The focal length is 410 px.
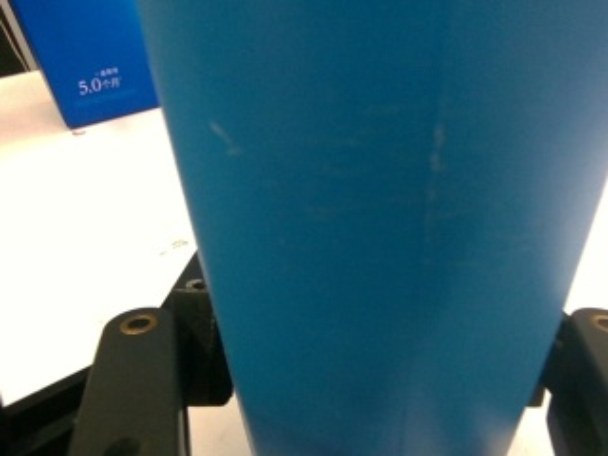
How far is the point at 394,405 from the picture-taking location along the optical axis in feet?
0.193

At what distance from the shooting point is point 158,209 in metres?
0.242

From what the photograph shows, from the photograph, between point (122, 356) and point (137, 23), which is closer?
point (122, 356)

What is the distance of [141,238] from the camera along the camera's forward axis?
221mm

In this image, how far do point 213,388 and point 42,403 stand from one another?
0.028m

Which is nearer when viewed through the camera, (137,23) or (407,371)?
(407,371)

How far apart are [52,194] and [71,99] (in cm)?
11.0

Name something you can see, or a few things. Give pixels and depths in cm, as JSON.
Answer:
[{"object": "bottle", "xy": [392, 219], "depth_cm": 4.3}]

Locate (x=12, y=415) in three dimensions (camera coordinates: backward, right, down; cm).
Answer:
(-6.3, -4.4, 2.9)

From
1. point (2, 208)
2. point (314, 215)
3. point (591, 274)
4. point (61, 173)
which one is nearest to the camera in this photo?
point (314, 215)

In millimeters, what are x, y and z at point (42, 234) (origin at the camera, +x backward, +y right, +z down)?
(-229, -145, 4)

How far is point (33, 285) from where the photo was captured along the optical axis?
19.7 centimetres

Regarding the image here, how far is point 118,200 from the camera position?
0.825 feet

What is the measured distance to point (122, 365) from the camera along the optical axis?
6.3 centimetres

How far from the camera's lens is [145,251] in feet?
0.697

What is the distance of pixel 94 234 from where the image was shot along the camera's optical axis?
0.227 metres

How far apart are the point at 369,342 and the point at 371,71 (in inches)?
1.30

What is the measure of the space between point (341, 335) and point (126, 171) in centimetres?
26.4
